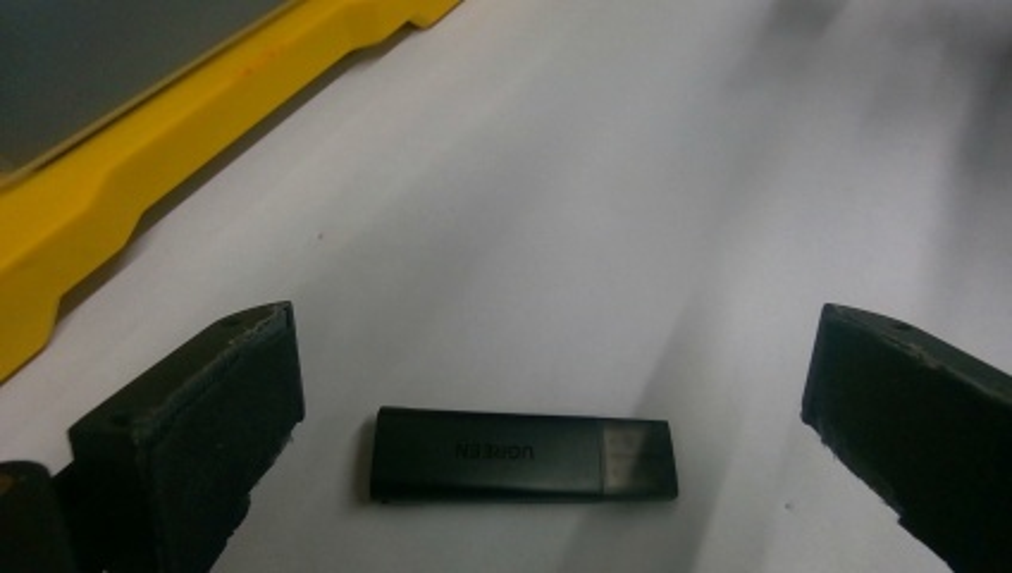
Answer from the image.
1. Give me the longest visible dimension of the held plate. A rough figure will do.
No held plate visible.
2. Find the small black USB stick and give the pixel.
521,454
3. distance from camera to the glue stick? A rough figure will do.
No glue stick visible.
